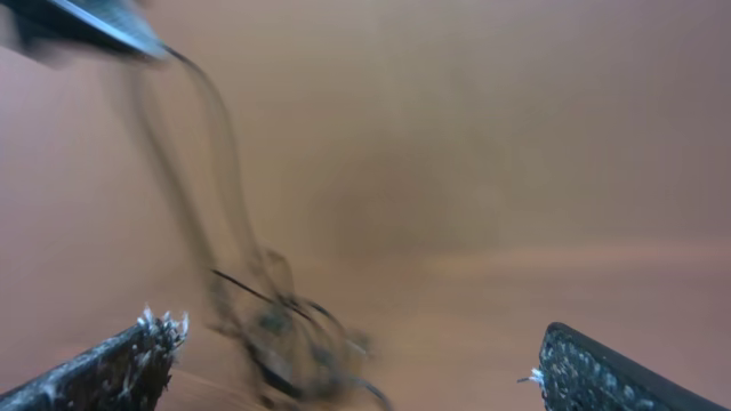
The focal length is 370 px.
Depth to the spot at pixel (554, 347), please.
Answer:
8.8 centimeters
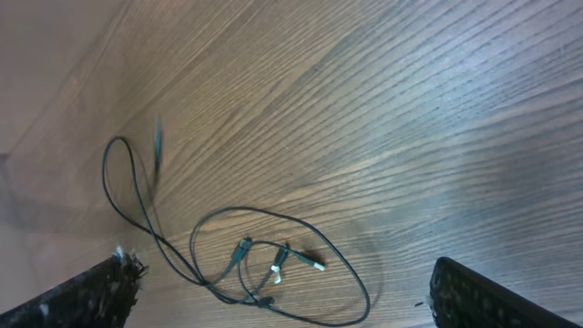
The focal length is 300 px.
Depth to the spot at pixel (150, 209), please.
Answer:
49.3 centimeters
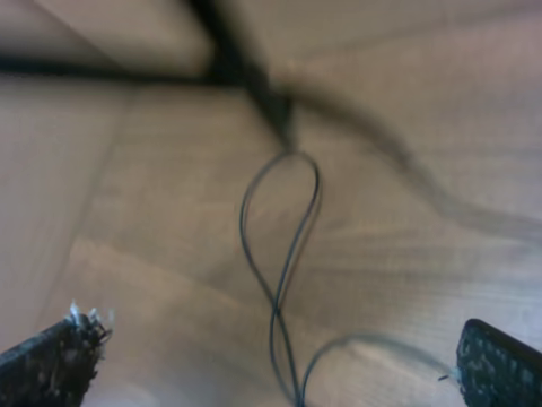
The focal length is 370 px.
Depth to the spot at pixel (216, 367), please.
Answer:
45.6 centimeters
